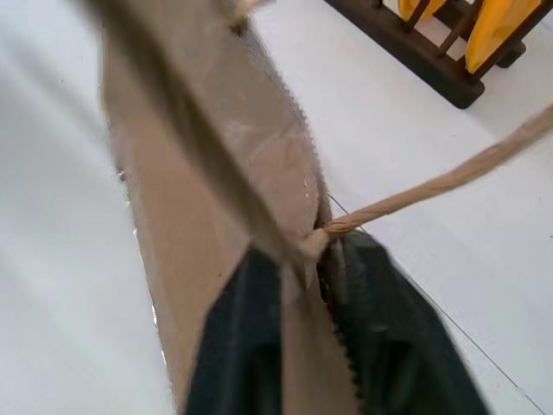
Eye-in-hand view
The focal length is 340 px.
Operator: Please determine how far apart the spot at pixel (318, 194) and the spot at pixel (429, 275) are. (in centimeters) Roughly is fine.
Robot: 19 centimeters
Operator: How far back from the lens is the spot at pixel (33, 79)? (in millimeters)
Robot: 237 millimeters
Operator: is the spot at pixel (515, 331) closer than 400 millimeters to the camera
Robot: Yes
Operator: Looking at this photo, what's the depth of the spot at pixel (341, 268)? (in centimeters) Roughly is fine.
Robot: 7 centimeters
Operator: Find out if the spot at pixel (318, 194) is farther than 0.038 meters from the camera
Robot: Yes
